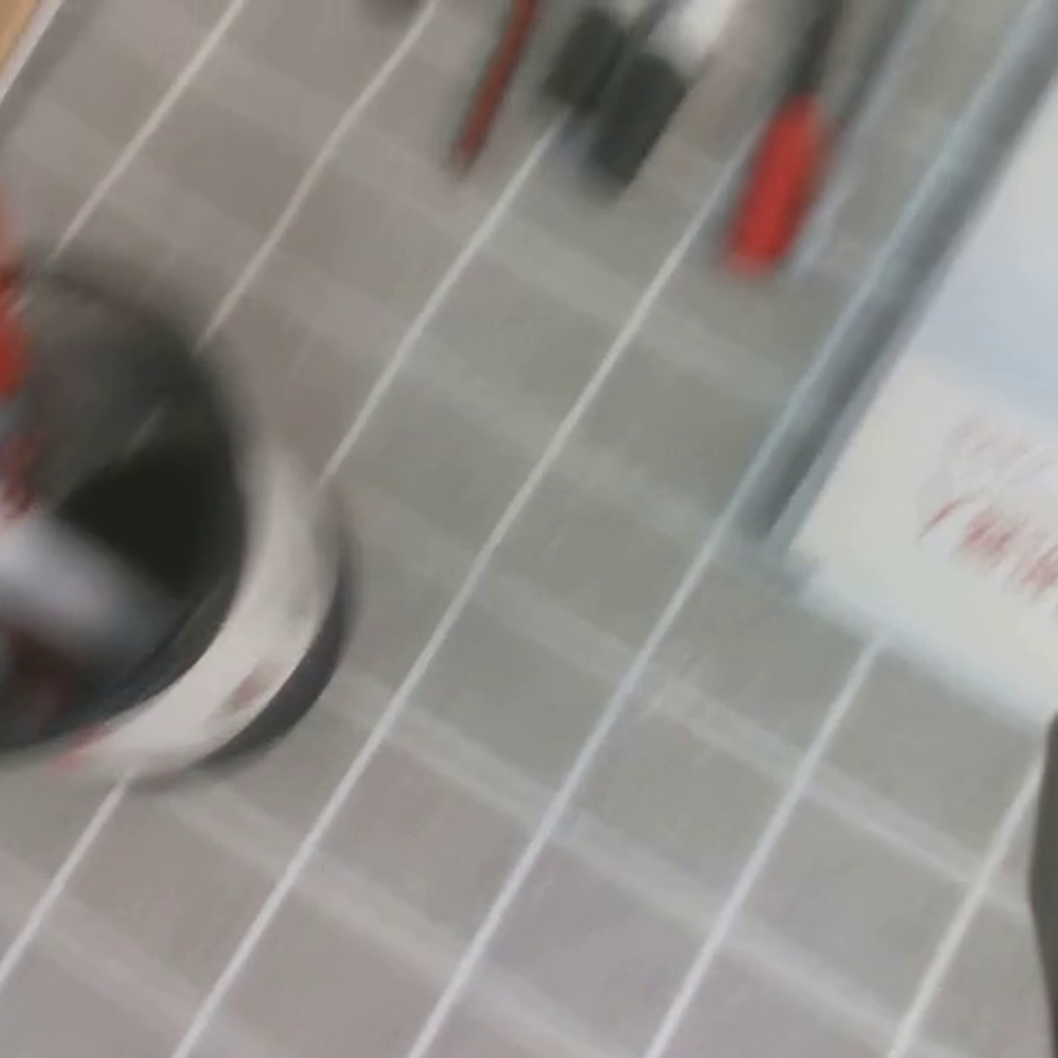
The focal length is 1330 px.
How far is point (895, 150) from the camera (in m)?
0.355
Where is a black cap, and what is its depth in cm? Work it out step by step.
Location: (651, 89)
Edge pixels: (597, 176), (670, 60)
Size in pixels = √((670 - 597)² + (176 - 60)²) = 137 px
True size ≈ 3.6 cm
Distance from the camera = focal length × true size / size in pixels = 1330 × 3.6 / 137 = 34.9 cm
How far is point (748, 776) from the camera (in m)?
0.322
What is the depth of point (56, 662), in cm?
27.1
